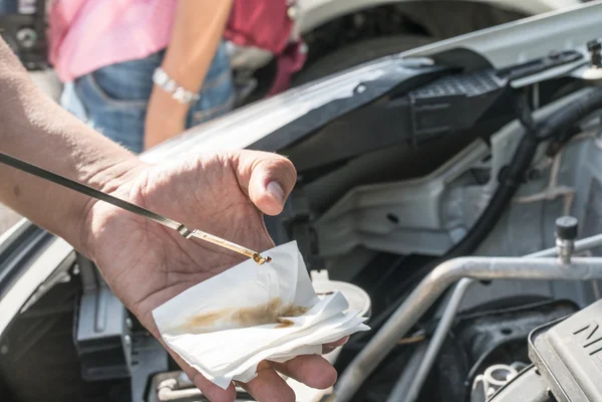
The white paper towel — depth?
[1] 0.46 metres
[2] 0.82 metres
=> 2
